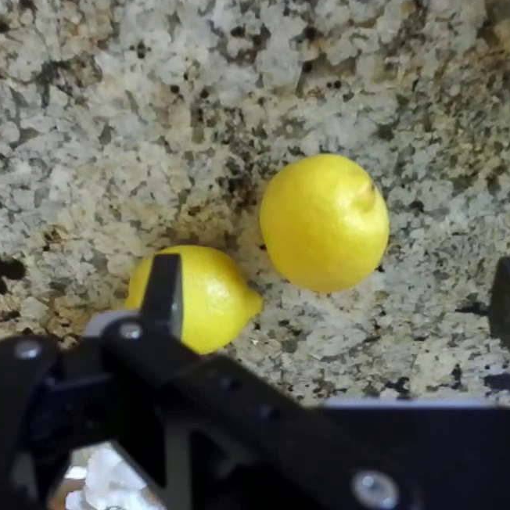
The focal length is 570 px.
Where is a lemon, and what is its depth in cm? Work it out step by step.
Location: (325, 219)
Opposite edges: (305, 158), (345, 288)
Apparent span = √((345 − 305)² + (288 − 158)²) = 136 px
Real span ≈ 6.3 cm
Depth = focal length × real span ÷ apparent span = 570 × 6.3 ÷ 136 = 26.4 cm
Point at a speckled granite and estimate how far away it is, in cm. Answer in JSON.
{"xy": [23, 112], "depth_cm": 28.6}
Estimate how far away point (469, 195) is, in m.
0.304
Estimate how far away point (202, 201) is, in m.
0.309
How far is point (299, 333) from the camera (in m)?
0.351
